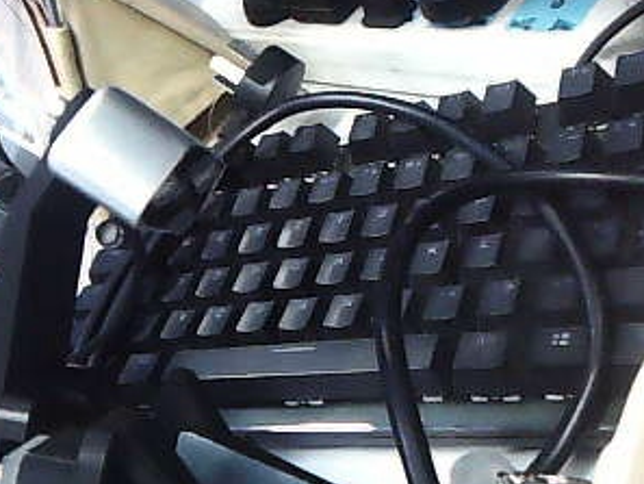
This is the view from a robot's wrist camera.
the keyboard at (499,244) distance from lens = 319 millimetres
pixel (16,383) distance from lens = 217 millimetres
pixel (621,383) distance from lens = 271 millimetres
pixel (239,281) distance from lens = 375 millimetres
